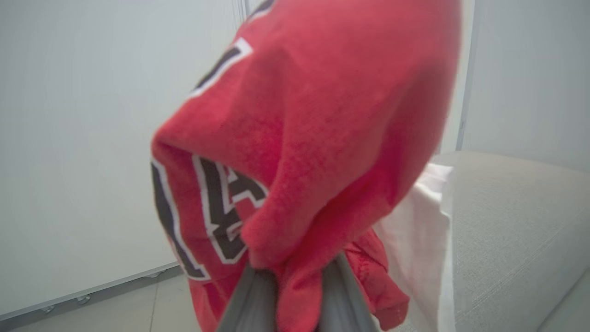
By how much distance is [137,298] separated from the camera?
736mm

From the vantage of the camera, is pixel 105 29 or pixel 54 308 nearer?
pixel 105 29

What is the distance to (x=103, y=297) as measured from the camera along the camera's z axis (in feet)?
2.475

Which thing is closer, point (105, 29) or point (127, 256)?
point (105, 29)

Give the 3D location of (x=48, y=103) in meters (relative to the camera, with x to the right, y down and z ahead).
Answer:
(-0.643, -0.159, 0.566)

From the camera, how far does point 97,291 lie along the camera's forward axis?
2.543ft

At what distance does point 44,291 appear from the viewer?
25.84 inches

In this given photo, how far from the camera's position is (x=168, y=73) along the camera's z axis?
68.3 centimetres

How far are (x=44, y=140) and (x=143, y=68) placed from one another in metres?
0.322

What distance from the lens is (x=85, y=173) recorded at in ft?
2.112

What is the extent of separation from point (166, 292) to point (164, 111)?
0.592 m

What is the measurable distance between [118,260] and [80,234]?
145 millimetres

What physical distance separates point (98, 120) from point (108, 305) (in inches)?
23.41

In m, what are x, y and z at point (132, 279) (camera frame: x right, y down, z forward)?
(-0.568, 0.401, 0.778)

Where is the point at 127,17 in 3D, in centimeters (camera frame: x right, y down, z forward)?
(-45.3, -40.0, 59.8)

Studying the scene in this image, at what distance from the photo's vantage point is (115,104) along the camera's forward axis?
639 millimetres

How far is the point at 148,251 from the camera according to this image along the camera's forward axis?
2.565 feet

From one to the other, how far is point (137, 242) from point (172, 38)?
66.3 centimetres

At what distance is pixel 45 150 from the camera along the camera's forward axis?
0.587 metres

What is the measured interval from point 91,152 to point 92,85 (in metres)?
0.187
